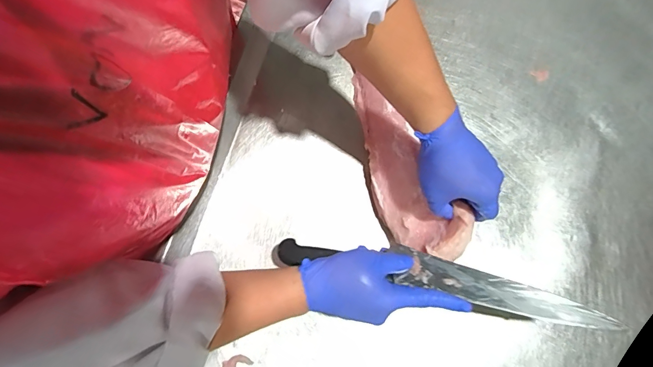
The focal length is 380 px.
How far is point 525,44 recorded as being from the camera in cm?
60.8

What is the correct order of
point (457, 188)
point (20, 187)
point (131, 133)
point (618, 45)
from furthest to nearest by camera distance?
point (618, 45)
point (457, 188)
point (131, 133)
point (20, 187)

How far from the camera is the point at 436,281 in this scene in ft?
1.373

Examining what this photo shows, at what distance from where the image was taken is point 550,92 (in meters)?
0.586

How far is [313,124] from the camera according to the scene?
0.563 meters

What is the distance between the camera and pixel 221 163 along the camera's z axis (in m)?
0.536

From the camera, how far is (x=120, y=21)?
0.787 ft

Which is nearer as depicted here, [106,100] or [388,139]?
[106,100]

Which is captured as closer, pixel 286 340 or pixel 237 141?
pixel 286 340

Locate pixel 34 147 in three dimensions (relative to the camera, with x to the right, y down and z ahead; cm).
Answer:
(-16.5, -2.1, 21.6)

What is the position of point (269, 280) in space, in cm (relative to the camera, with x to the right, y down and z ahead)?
(-5.7, 9.6, 38.0)

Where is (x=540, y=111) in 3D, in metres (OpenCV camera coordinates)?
(0.324, -0.109, 0.577)

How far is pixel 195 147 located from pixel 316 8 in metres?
0.180

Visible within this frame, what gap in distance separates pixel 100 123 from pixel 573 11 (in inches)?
28.27

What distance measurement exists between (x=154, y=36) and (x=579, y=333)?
58.3cm

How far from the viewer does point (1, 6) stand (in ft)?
0.574

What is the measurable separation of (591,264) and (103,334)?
0.579m

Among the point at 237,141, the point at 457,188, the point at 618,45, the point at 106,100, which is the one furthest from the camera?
the point at 618,45

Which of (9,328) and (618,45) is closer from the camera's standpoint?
(9,328)

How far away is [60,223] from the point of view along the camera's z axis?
24.1 cm

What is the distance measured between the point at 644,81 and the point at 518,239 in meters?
0.345

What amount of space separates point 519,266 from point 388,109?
0.279 m

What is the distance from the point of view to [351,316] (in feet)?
1.322
